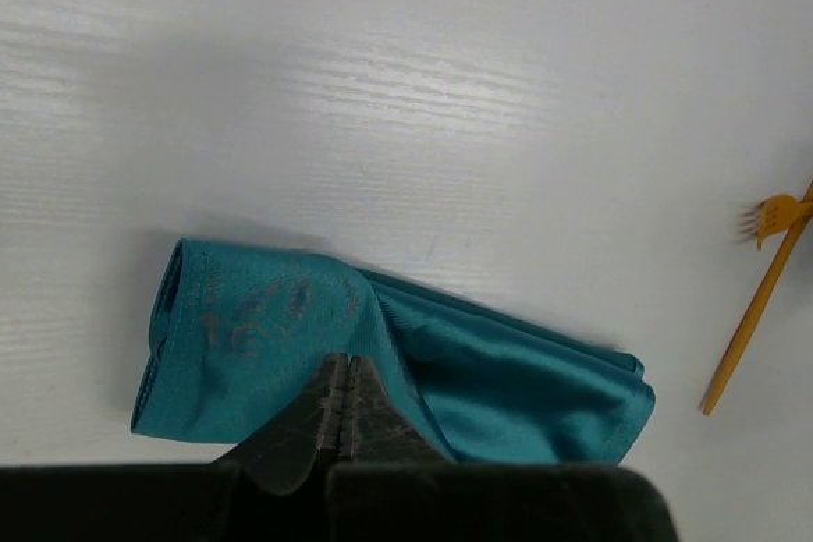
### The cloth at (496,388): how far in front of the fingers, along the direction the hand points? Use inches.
1.9

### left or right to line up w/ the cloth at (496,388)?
right

